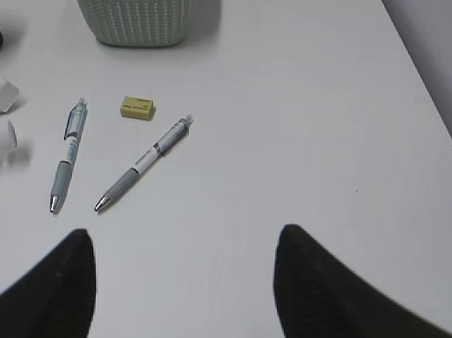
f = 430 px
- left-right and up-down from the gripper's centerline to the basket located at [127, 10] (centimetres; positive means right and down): -5.8, -3.5
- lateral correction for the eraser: left
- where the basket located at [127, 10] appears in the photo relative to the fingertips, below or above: above
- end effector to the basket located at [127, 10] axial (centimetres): 42.2
